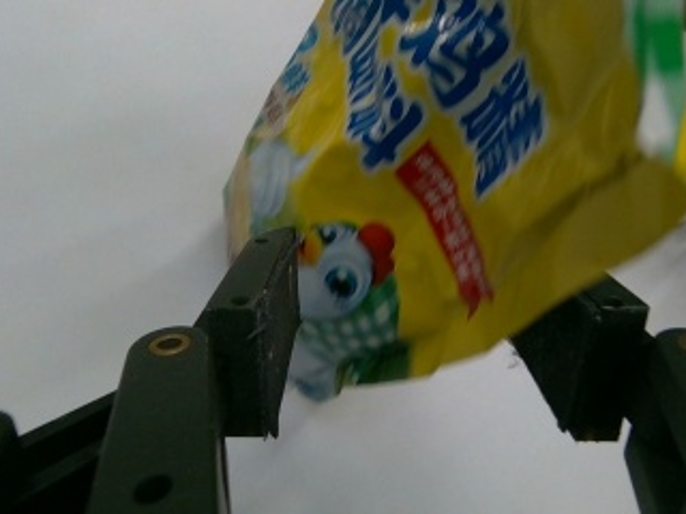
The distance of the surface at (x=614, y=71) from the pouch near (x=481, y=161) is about 0.03 m.
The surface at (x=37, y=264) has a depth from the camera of 0.19 m.
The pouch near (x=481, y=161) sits 0.10 m from the camera.
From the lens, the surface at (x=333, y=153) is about 0.10 m away.
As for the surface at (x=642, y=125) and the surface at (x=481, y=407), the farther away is the surface at (x=481, y=407).
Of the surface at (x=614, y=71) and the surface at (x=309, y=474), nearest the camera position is the surface at (x=614, y=71).
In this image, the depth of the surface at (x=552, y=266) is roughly 0.07 m.
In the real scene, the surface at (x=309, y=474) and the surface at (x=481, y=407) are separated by 0.09 m, point to point.
